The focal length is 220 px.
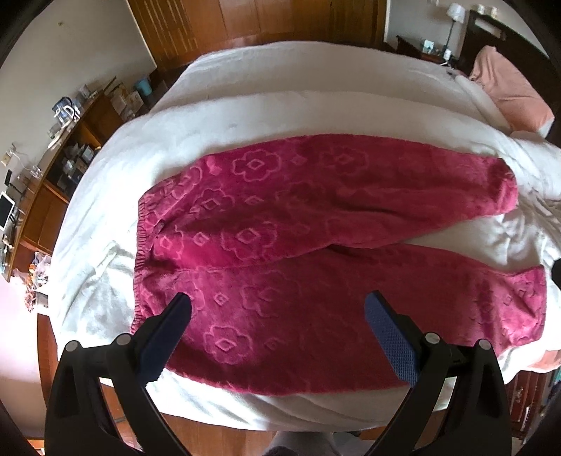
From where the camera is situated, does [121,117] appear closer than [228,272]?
No

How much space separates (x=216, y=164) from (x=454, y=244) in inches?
19.40

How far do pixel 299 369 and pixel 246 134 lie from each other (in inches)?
18.12

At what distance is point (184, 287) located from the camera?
354mm

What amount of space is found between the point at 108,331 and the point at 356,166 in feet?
2.091

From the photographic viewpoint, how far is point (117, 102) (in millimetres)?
1554

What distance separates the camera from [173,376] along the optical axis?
0.302m

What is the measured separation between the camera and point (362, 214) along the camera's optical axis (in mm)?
325

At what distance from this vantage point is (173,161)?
1.457 feet

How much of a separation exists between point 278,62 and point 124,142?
2.774 feet

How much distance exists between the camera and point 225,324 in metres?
0.320

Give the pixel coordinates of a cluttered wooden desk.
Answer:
(52, 158)

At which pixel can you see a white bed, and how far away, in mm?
[266,105], 465 mm

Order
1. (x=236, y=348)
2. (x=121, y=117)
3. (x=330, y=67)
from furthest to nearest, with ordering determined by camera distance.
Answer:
(x=121, y=117) > (x=330, y=67) > (x=236, y=348)

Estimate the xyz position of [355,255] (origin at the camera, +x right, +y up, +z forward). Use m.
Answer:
(0.121, -0.038, 0.323)

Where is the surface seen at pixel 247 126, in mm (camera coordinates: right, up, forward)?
(-70, 235, 446)

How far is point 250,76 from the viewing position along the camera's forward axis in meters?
0.829

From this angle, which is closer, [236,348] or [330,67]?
[236,348]

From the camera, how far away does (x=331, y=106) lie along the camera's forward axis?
1.450ft
